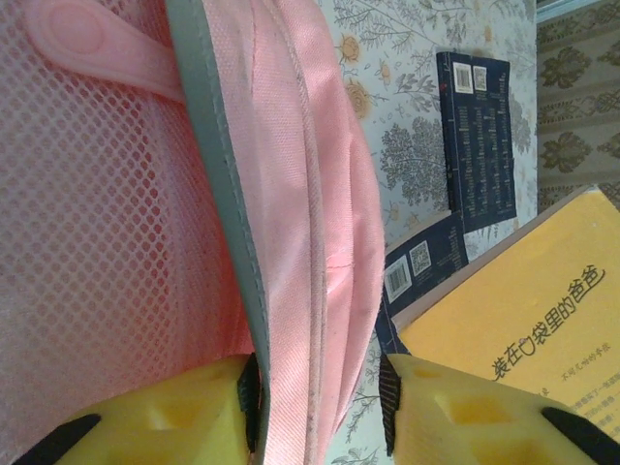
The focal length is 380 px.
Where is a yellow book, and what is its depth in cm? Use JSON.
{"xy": [526, 320], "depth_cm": 20.9}
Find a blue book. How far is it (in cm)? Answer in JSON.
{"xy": [472, 81], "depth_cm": 40.0}
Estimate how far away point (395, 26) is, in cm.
32.7
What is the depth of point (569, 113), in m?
0.621
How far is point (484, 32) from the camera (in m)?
0.455
